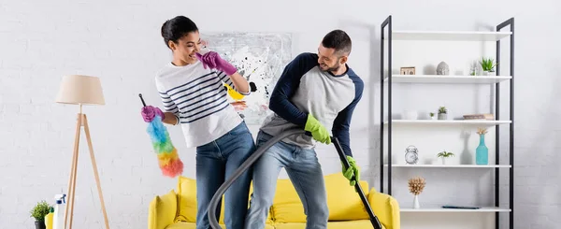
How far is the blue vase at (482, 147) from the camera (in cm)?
469.5
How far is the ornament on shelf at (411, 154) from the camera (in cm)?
475.8
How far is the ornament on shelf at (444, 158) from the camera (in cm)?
476.2
